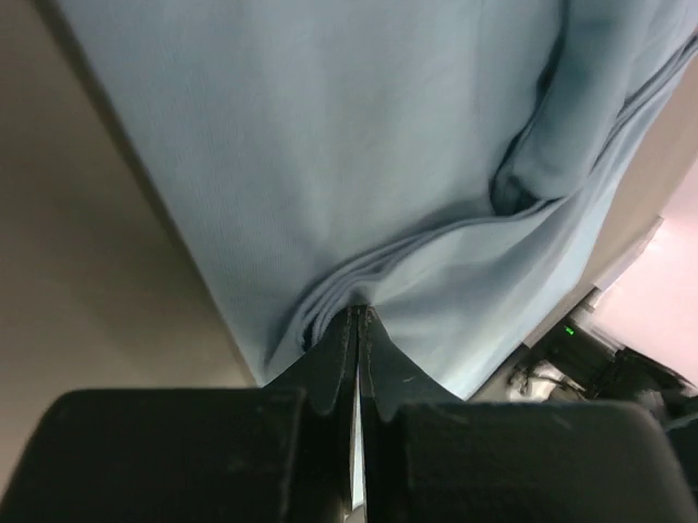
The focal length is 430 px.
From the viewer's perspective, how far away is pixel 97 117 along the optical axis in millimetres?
66

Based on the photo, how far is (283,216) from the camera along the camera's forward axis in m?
0.102

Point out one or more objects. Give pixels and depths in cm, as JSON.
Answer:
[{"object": "blue cloth", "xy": [327, 142], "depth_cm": 9.8}]

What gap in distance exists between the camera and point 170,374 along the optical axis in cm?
11.2

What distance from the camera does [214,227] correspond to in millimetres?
91

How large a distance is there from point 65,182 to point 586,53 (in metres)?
0.141

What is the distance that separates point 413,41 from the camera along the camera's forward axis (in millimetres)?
96

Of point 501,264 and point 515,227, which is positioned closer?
point 515,227

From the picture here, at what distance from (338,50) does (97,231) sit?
5.8 cm

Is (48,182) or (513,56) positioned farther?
(513,56)

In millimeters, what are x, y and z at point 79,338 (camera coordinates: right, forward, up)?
(-57, 87, -16)

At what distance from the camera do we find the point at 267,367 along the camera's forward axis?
0.136 meters

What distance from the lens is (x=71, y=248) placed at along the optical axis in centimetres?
7.5

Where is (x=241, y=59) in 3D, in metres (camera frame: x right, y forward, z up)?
(-0.020, 0.074, 0.036)

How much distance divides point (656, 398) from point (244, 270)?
19.74 inches

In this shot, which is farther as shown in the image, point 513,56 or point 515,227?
point 515,227

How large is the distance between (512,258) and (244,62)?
6.22 inches

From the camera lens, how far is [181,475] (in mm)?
30
